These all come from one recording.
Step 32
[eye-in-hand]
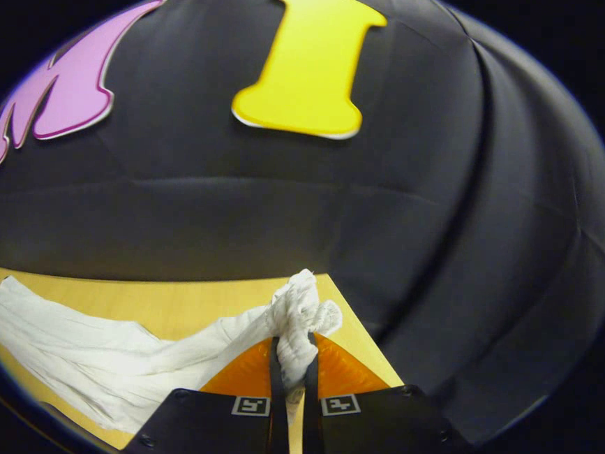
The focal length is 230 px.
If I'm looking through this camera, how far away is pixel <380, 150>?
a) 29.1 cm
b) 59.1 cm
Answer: a) 29.1 cm
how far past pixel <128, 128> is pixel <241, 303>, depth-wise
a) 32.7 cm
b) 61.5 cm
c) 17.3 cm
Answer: c) 17.3 cm
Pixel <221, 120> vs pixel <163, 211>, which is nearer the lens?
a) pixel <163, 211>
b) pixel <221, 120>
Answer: b) pixel <221, 120>
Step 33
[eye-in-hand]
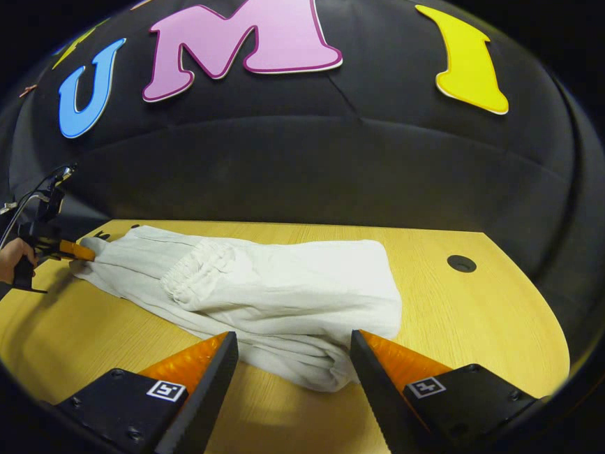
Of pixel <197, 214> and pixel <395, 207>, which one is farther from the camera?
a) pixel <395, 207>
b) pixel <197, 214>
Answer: b) pixel <197, 214>
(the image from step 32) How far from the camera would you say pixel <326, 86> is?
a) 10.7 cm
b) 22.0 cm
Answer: b) 22.0 cm
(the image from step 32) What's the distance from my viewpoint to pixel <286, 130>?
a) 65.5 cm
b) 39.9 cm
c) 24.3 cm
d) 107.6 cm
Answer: c) 24.3 cm
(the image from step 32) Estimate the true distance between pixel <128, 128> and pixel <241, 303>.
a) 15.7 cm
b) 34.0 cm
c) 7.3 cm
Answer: b) 34.0 cm
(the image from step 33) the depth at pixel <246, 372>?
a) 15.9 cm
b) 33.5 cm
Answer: a) 15.9 cm
